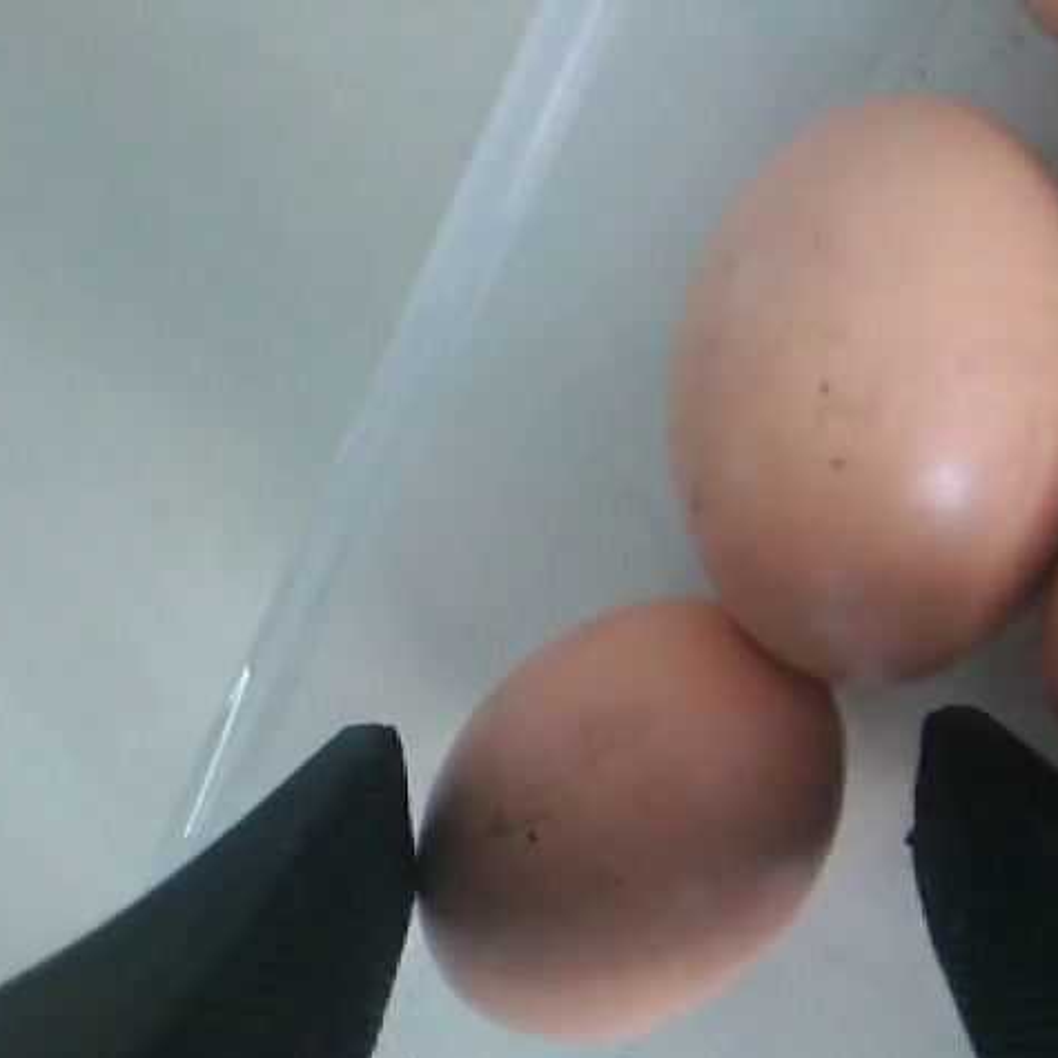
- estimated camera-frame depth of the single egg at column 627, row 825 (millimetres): 101
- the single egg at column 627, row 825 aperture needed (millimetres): 37
